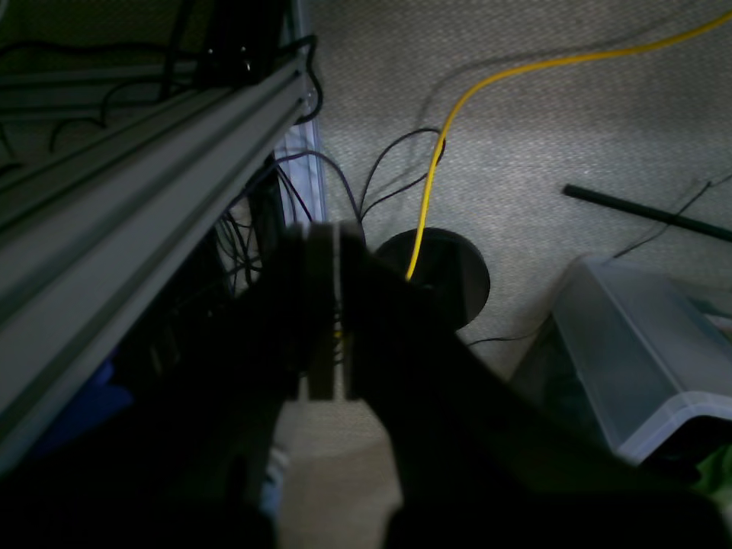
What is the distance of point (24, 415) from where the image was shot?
5.00 inches

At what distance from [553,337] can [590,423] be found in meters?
0.19

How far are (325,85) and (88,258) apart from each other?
533mm

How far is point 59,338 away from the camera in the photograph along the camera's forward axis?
141mm

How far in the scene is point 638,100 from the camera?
1.985 ft

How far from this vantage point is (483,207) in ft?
2.32

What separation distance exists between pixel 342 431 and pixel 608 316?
0.71 metres

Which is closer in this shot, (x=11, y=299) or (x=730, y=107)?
(x=11, y=299)

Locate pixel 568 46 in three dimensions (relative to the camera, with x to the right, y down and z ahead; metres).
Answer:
(0.266, -0.301, 0.574)

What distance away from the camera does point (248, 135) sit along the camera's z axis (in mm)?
331

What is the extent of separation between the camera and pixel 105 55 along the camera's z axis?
58.8 centimetres

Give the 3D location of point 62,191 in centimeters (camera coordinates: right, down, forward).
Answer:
(-12.0, -3.3, 15.4)

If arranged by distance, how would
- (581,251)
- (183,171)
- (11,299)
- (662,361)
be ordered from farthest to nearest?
(581,251)
(662,361)
(183,171)
(11,299)

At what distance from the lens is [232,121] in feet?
0.99

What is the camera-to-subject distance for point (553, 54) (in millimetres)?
579

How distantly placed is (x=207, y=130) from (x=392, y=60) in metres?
0.42

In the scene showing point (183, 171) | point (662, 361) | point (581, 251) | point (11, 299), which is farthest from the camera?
point (581, 251)

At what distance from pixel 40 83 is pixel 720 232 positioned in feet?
3.58

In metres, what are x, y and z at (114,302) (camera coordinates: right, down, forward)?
(-0.108, 0.012, 0.171)

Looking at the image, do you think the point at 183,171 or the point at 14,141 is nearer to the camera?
the point at 183,171

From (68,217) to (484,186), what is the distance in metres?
0.63

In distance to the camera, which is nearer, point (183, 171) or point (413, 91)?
point (183, 171)

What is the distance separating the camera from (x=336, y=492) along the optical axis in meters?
1.26
